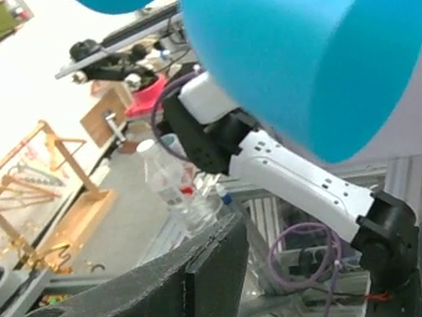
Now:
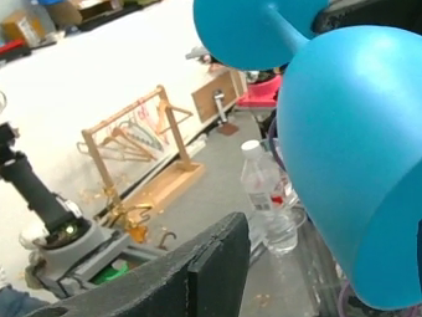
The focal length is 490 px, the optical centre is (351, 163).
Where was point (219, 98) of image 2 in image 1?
[110, 119]
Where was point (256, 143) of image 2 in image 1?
[151, 142]
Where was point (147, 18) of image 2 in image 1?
[2, 52]
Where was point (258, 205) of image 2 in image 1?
[170, 201]
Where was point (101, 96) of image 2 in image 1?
out of view
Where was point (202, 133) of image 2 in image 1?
[104, 158]
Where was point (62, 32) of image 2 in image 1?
out of view
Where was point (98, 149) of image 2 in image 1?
out of view
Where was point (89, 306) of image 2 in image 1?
on the gripper
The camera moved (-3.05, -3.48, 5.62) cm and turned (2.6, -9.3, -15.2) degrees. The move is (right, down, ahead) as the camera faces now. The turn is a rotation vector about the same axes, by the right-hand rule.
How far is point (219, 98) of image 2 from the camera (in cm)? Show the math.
Same point in image 1: (110, 119)
Lens distortion: small
Without the rotation = (110, 119) rotated by (-2.6, 9.3, 15.2) degrees = (218, 96)
Parallax in y = 96 - 98 = -2 px, too small to triangulate
Depth ≈ 355.6 cm
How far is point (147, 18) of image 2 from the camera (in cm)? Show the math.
Same point in image 1: (2, 52)
Lens distortion: too large to triangulate
Depth ≈ 295.1 cm
